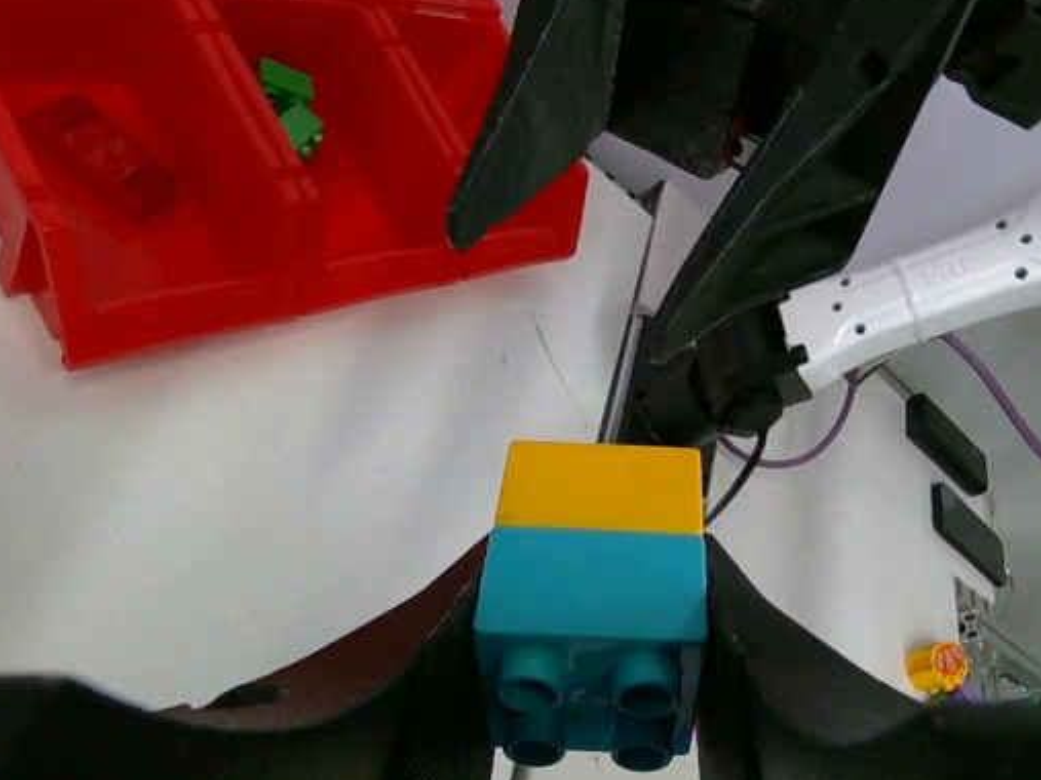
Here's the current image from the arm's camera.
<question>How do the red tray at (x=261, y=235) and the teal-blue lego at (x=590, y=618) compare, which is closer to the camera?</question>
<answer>the teal-blue lego</answer>
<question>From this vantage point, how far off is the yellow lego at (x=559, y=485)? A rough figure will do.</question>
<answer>12 cm</answer>
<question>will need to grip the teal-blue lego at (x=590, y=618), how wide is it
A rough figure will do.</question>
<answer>3 cm</answer>
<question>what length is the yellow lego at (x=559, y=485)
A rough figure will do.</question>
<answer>3 cm</answer>
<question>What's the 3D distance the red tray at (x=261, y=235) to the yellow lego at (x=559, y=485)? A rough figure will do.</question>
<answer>37 cm</answer>
